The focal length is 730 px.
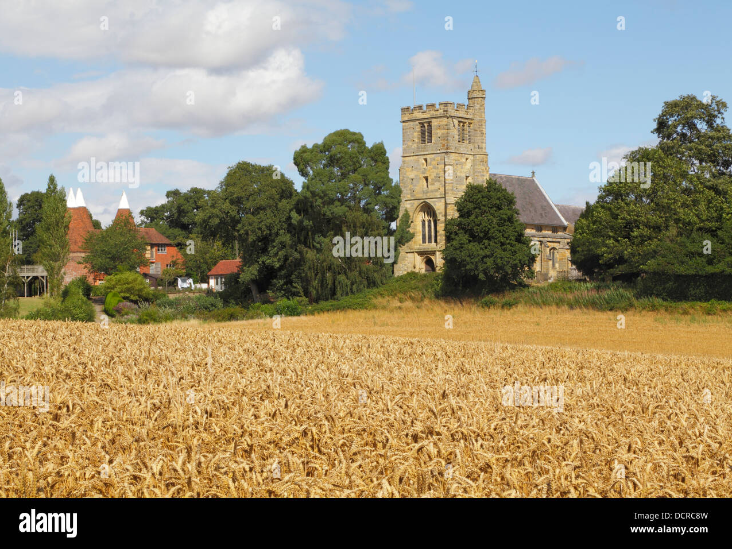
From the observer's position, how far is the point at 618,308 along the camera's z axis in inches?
1792

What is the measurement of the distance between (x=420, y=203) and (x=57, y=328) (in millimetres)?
58626

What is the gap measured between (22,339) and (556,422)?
14.1m

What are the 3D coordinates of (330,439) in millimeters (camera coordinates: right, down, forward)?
(-386, 1790, 7952)

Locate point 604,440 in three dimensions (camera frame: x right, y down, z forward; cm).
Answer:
(265, 184, 813)

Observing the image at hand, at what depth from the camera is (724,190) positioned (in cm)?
5294

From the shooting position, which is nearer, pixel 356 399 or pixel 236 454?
pixel 236 454

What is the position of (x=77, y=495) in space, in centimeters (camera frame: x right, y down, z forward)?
(-253, 194, 644)

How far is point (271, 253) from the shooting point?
61.8 metres

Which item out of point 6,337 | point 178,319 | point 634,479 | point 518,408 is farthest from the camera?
point 178,319

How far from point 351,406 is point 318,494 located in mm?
2956

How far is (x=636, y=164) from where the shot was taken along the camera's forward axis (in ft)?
179

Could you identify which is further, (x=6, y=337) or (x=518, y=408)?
(x=6, y=337)

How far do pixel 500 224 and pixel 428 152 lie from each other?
81.1 feet

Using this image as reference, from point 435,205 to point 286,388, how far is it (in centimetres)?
6735

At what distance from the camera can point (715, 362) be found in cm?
2133

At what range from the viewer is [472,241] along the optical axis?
55154mm

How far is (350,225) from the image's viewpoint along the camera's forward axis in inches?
2414

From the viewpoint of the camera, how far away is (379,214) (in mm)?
66317

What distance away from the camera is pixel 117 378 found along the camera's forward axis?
447 inches

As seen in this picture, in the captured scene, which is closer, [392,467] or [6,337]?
[392,467]

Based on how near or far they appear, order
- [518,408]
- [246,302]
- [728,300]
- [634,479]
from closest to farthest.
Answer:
[634,479] → [518,408] → [728,300] → [246,302]

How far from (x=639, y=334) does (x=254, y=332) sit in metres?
20.3
